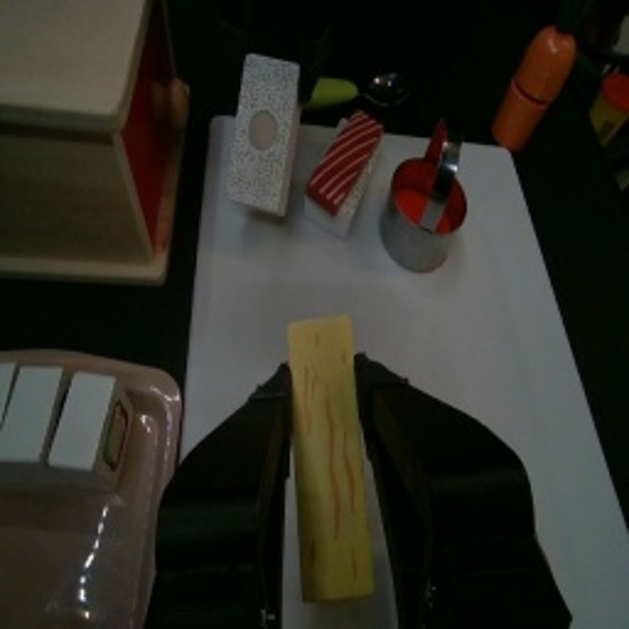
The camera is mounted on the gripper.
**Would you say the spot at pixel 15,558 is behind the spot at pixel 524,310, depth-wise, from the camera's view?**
No.

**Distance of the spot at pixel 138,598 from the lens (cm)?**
17.3

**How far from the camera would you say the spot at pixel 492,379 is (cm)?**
24.7

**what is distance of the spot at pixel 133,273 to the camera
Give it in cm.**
22.9

